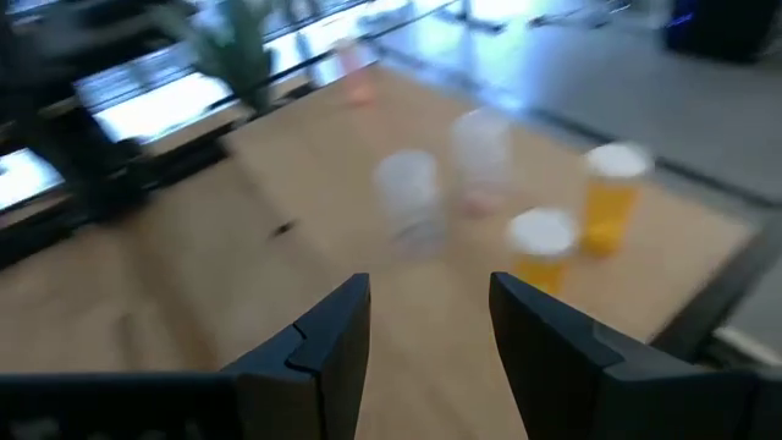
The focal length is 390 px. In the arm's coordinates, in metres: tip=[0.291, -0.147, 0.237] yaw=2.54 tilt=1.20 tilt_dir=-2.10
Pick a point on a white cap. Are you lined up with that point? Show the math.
White cap: at (541, 230)
Where the gripper would land if lowered vertically: (464, 426)
Error right in the picture ≈ 0.047 m
Error up in the picture ≈ 0.065 m
Picture right, in the arm's axes = (cos(yaw), sin(yaw)) = (cos(2.54), sin(2.54)) = (-0.824, 0.566)
Picture up, in the arm's axes = (-sin(yaw), cos(yaw)) = (-0.566, -0.824)
Move = error right × picture right + error up × picture up = 0.047 × (-0.824, 0.566) + 0.065 × (-0.566, -0.824) = (-0.076, -0.027) m
Goal = tip + move = (0.291, -0.147) + (-0.076, -0.027) = (0.215, -0.174) m
Length of the move = √((-0.076)² + (-0.027)²) = 0.081 m
Lined up (within 0.02 m)? 0.081 ≥ 0.02, so no
